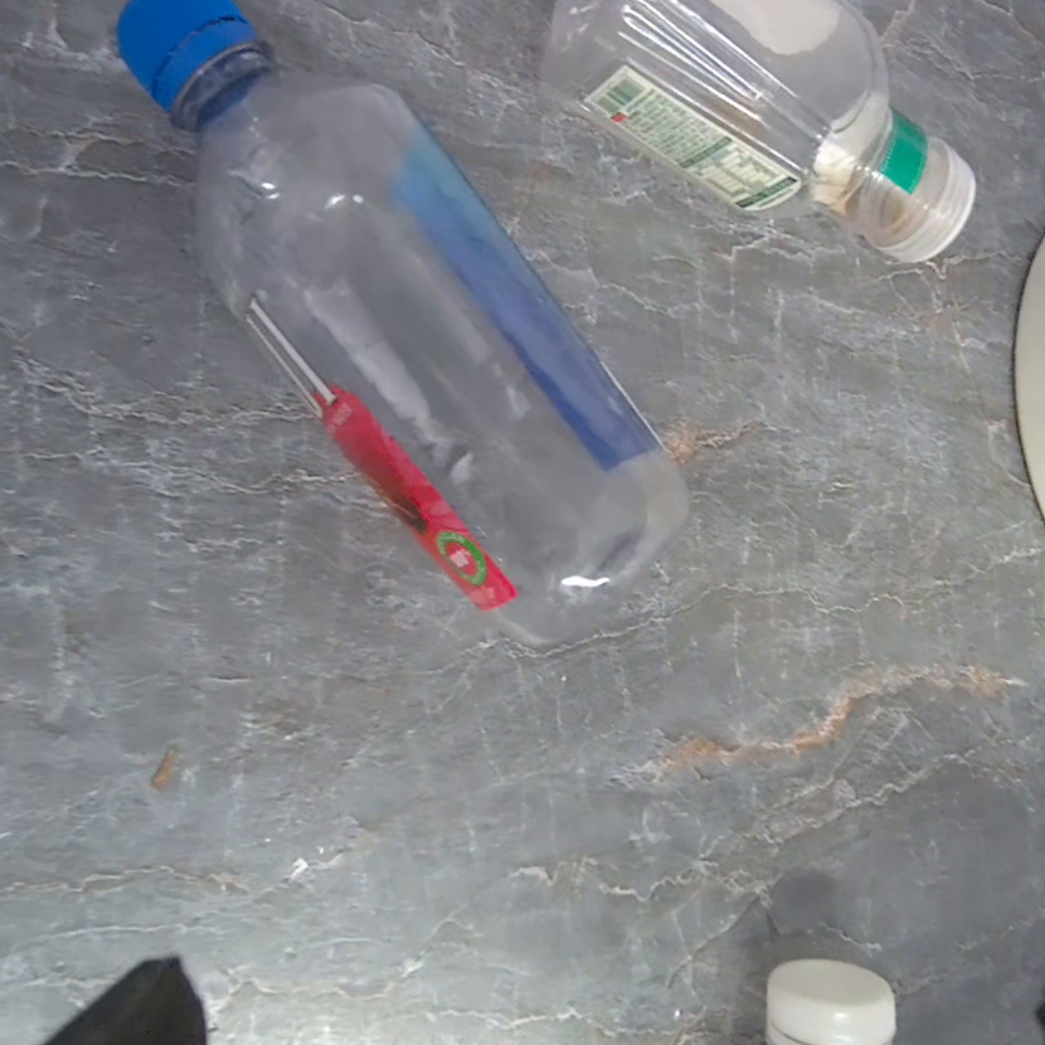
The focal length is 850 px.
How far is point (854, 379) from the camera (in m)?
0.34
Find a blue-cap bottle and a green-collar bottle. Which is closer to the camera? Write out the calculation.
Blue-cap bottle: at (413, 361), depth ≈ 20.5 cm
Green-collar bottle: at (728, 84), depth ≈ 25.9 cm
Depths: 20.5 < 25.9
Closer to the camera: blue-cap bottle
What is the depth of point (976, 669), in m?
0.35
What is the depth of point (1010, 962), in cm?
34.8
